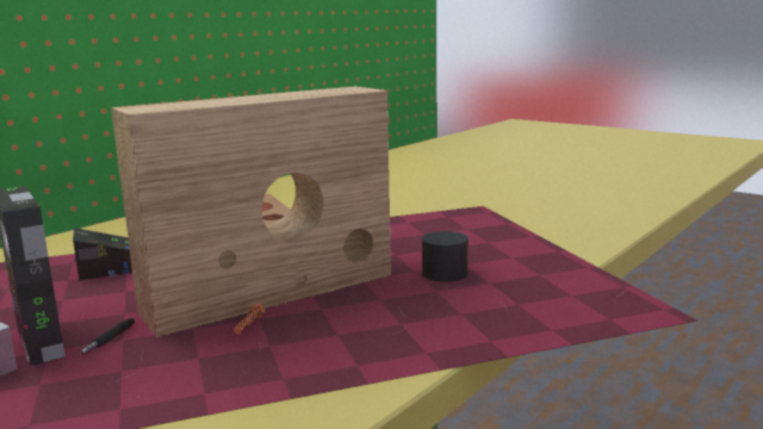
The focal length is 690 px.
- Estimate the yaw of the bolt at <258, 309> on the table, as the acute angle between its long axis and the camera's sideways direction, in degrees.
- ~76 deg
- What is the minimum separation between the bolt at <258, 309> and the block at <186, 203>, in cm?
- ~0.5 centimetres
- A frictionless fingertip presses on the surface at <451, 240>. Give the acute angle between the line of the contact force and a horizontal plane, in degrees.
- ~88 deg
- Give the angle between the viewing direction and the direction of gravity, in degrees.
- ~74 deg
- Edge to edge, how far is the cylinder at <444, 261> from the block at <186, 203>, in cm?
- ~2.7 centimetres
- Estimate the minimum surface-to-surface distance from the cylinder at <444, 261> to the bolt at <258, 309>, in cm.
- ~14.4 centimetres
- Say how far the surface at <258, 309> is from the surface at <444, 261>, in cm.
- ~15.8 centimetres
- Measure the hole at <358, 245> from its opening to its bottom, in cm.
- ~1.6 centimetres
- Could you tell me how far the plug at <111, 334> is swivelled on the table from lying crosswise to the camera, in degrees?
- ~72 deg
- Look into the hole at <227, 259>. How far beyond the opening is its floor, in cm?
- ~0.5 centimetres
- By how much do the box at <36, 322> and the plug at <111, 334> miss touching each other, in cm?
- ~1.1 centimetres
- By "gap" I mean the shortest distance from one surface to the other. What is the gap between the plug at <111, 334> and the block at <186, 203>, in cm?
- ~0.7 centimetres
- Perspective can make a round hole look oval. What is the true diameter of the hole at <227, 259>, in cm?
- ~1.4 centimetres
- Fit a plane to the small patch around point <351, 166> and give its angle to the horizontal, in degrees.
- ~90 deg
